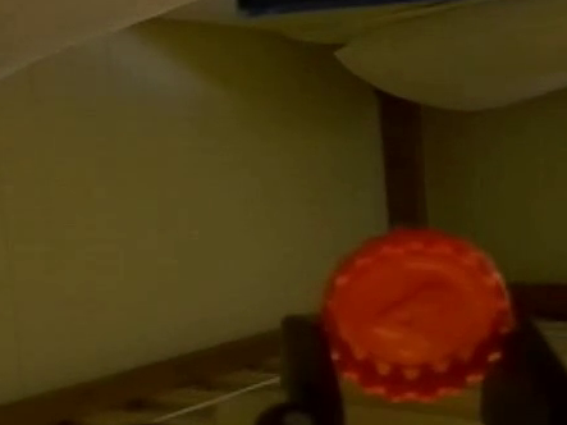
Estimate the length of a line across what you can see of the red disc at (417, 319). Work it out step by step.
Actual span ≈ 2.9 cm
Opposite edges: (389, 233), (443, 395)
Span in pixels = √((443 - 389)² + (395 - 233)²) = 171 px
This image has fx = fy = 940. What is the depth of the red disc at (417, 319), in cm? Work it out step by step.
Distance = focal length · actual span / span in pixels = 940 · 2.9 / 171 = 15.9 cm
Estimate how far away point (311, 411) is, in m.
0.130
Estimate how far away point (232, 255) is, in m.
1.878
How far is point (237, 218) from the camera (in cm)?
189.2
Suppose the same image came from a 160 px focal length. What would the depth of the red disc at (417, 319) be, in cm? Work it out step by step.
Distance = focal length · actual span / span in pixels = 160 · 2.9 / 171 = 2.7 cm
